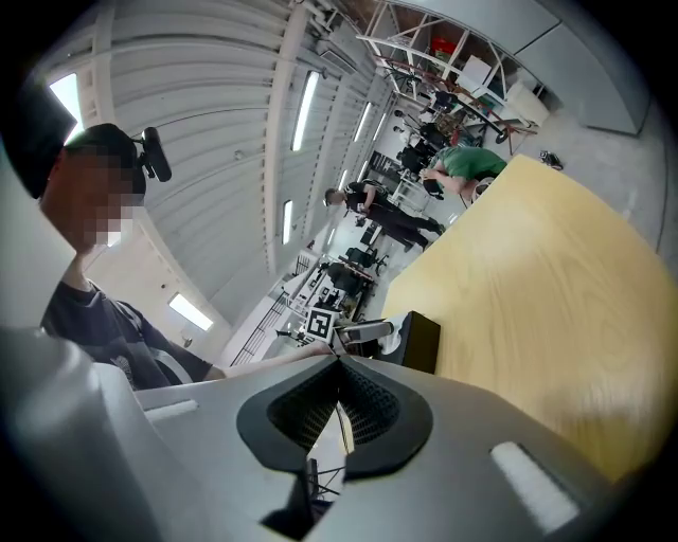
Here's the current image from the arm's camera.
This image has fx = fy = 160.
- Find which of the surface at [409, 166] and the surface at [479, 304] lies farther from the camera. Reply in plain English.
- Of the surface at [409, 166] and the surface at [479, 304], the more remote from the camera is the surface at [409, 166].
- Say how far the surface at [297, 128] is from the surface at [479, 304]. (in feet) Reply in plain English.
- From the surface at [297, 128] to the surface at [479, 304] it is 9.2 ft.
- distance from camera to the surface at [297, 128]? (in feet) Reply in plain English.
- The estimated depth of the surface at [297, 128] from the camera is 5.9 ft.
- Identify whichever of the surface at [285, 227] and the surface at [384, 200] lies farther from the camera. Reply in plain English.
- In terms of distance to the camera, between the surface at [285, 227] and the surface at [384, 200] the larger belongs to the surface at [285, 227].
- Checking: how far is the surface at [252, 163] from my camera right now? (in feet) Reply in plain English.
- Along the camera's viewing axis, the surface at [252, 163] is 6.4 ft out.
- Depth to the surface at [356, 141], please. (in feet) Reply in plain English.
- The depth of the surface at [356, 141] is 13.3 ft.
